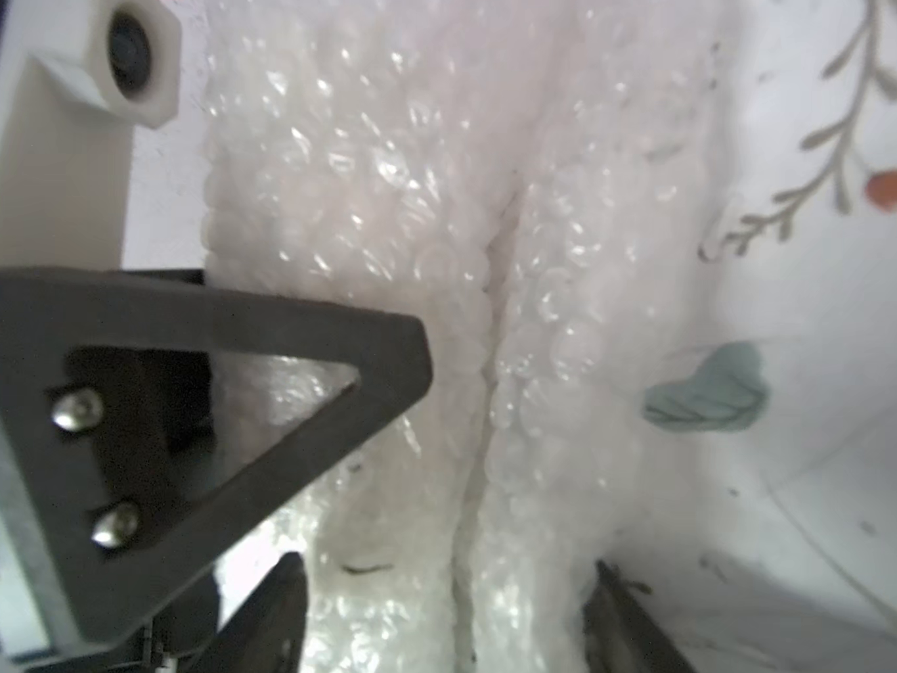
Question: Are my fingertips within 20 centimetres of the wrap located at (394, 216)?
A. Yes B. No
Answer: A

